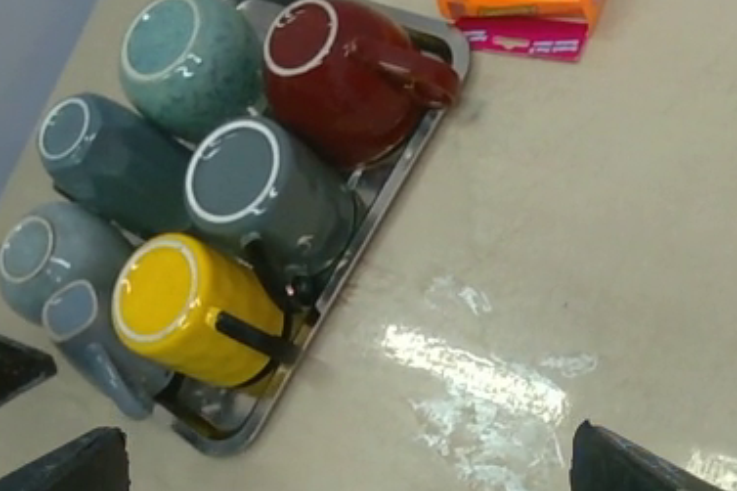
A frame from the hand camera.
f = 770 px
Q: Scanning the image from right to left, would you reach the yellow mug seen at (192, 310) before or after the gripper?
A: After
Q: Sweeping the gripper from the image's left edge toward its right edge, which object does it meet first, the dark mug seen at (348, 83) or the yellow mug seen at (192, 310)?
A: The yellow mug
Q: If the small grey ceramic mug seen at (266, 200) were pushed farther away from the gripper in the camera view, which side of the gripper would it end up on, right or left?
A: Left
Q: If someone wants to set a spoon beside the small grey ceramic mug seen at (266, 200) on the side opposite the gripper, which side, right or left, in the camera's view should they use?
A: Left
